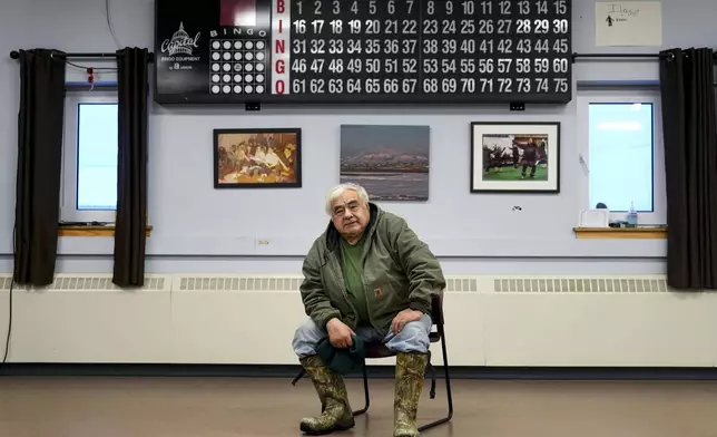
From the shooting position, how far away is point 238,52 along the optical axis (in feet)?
13.9

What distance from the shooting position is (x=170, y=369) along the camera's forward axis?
14.2ft

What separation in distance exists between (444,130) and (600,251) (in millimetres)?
1199

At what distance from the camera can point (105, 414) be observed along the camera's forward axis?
333cm

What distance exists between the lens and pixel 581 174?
14.6 ft

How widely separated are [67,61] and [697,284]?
4070 mm

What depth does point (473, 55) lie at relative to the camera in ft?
13.8

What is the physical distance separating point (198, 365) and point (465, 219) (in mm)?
1882

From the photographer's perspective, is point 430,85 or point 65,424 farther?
point 430,85

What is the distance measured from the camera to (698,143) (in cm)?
416

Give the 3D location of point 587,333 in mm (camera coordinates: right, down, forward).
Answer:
(1370, 690, 4191)

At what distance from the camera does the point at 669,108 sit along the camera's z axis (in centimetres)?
423

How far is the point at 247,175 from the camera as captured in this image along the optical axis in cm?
436

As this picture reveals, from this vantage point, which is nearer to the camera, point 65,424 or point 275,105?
point 65,424

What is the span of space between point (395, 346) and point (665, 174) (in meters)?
2.42

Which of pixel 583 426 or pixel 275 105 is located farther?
pixel 275 105

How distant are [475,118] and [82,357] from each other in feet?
9.23

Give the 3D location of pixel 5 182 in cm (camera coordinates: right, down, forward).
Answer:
(-222, -23, 439)

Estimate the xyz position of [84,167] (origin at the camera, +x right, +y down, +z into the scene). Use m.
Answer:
(-1.78, -0.33, 4.54)

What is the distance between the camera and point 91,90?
449cm

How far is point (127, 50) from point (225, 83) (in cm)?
64
